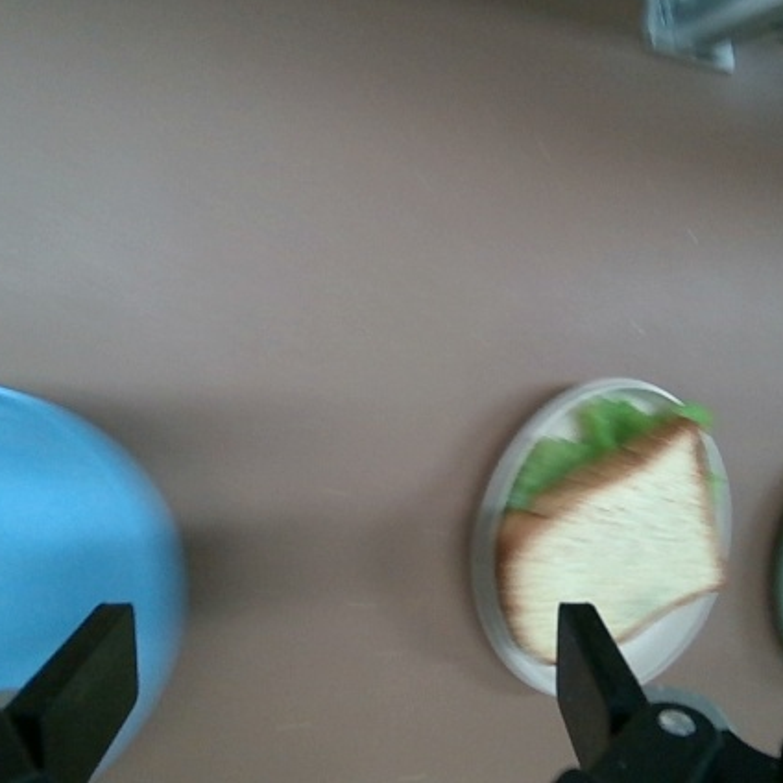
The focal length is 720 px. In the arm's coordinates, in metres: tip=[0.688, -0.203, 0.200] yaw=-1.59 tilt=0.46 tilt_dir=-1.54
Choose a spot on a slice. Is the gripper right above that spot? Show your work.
Slice: pixel (619, 538)
Where the gripper would land: (181, 449)
Offset right in the picture ≈ 0.254 m
Offset up in the picture ≈ -0.076 m
Picture right, in the arm's axes = (cos(yaw), sin(yaw)) = (cos(-1.59), sin(-1.59)) = (-0.019, -1.000)
Picture up, in the arm's axes = (-sin(yaw), cos(yaw)) = (1.000, -0.019)
Move = offset right * picture right + offset up * picture up = 0.254 * (-0.019, -1.000) + (-0.076) * (1.000, -0.019) = (-0.081, -0.253) m
Goal = tip + move = (0.688, -0.203) + (-0.081, -0.253) = (0.607, -0.456) m
Distance to move = sqrt((-0.081)^2 + (-0.253)^2) = 0.266 m
Lined up (within 0.02 m)? 0.266 >= 0.02, so no
